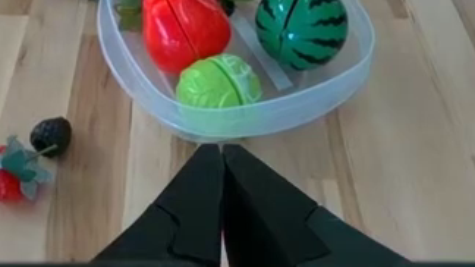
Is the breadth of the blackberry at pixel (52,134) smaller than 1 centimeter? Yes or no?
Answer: no
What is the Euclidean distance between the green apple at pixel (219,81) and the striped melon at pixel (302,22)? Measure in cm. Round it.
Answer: About 7 centimeters.
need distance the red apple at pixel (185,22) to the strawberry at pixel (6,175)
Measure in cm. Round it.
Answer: I'd say 14 centimeters.
